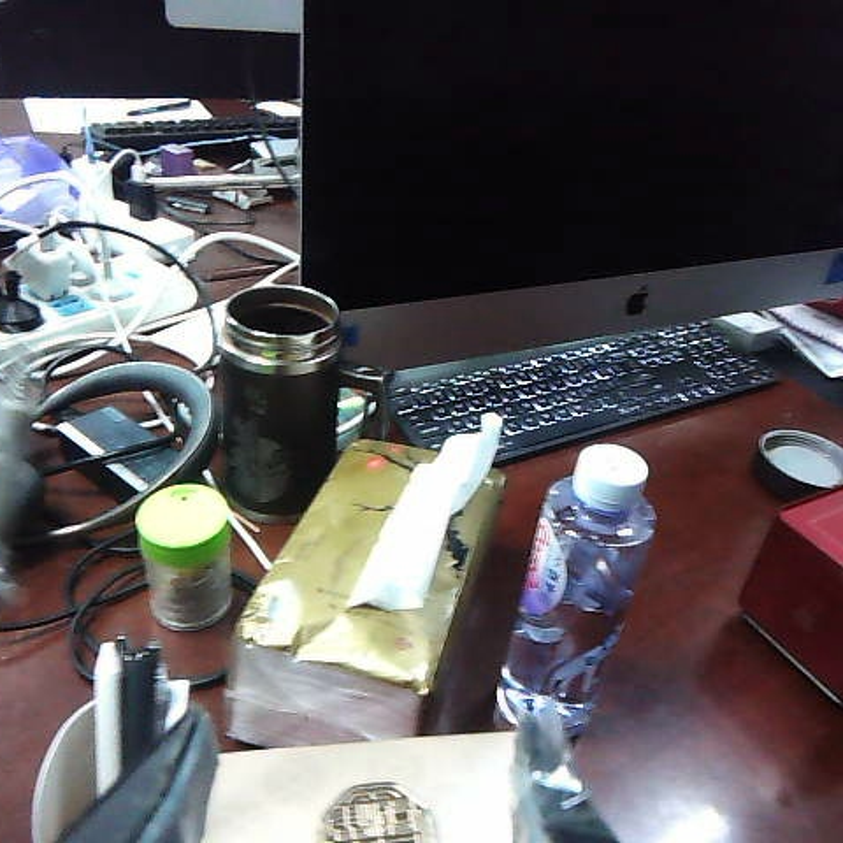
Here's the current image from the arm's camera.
Prompt: Where does the pen holder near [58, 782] sit laterally compared with the fingertips? Answer in cm. A rough figure will do. Say it as you would aloud.
Response: Left by fourteen centimetres

Prompt: Tell me how far the end effector's fingertips are from the gold tissue box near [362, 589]. Answer in cm. A rough figure will do. Say it as you would aloud.
Response: Thirty centimetres

Prompt: I'd like to know the vertical offset, gripper frame, from my fingers' line to the pen holder. Answer in cm. A rough figure will do. Say it as you would aloud.
Response: Down by seventeen centimetres

Prompt: How deep is the pen holder relative to the fingertips, in the gripper's pointing direction? Answer in cm. A rough figure will do. Say it as you would aloud.
Response: Fourteen centimetres

